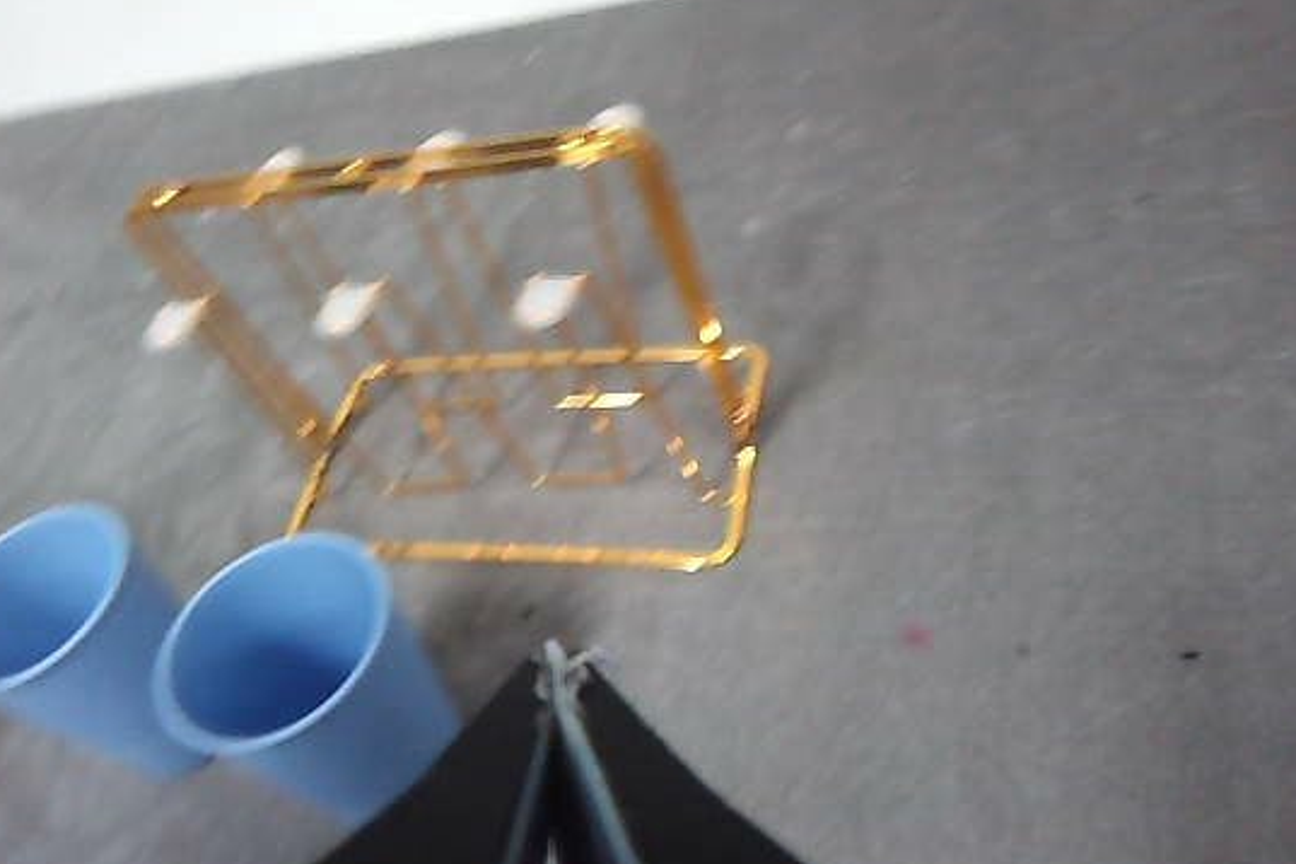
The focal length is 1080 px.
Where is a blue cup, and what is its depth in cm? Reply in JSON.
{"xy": [293, 669], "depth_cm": 42.9}
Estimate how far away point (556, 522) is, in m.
0.495
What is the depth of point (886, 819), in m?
0.369
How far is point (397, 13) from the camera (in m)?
0.819
